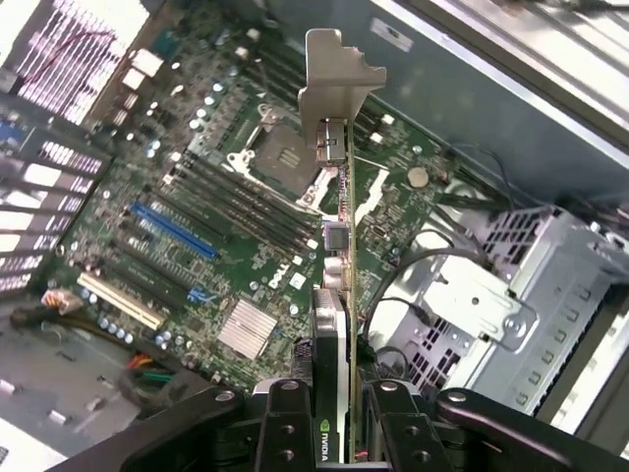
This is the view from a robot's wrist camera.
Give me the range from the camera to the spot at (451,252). ~30.6 centimetres.
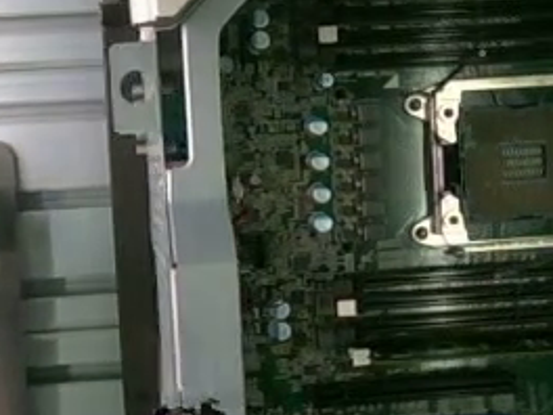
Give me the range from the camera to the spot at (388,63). ~36.7 centimetres.
